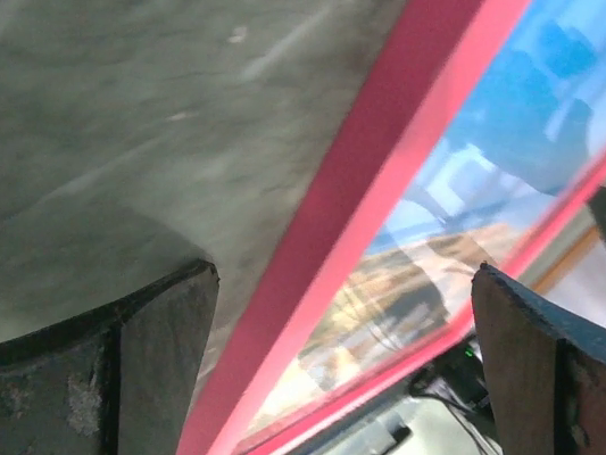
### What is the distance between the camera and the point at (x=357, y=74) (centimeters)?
13.0 centimeters

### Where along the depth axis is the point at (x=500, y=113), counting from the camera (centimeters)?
20.0 centimeters

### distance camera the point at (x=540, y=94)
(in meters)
0.211 meters

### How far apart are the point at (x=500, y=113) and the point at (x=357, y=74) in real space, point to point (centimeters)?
9.9 centimeters

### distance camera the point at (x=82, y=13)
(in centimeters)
8.1 centimeters

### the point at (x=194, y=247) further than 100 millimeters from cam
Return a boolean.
true

